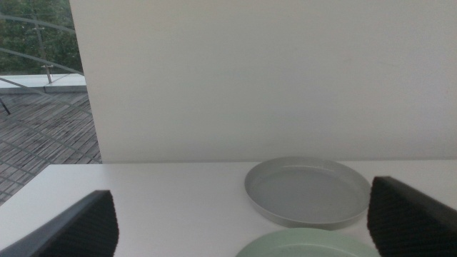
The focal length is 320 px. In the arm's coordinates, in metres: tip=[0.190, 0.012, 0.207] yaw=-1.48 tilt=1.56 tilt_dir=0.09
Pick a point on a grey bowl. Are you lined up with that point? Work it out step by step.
Grey bowl: pixel (307, 192)
Spot straight below the gripper: below the image
Offset right in the image ≈ 0.117 m
Offset up in the image ≈ 0.326 m
Image right, in the arm's axes = (cos(yaw), sin(yaw)) = (cos(-1.48), sin(-1.48)) = (0.091, -0.996)
Image up, in the arm's axes = (-sin(yaw), cos(yaw)) = (0.996, 0.091)
Move = offset right * image right + offset up * image up = 0.117 * (0.091, -0.996) + 0.326 * (0.996, 0.091) = (0.335, -0.087) m
New position = tip + move = (0.190, 0.012) + (0.335, -0.087) = (0.525, -0.075) m
Distance to move = sqrt(0.335^2 + (-0.087)^2) = 0.346 m
Lined up (within 0.02 m)? 0.346 >= 0.02, so no
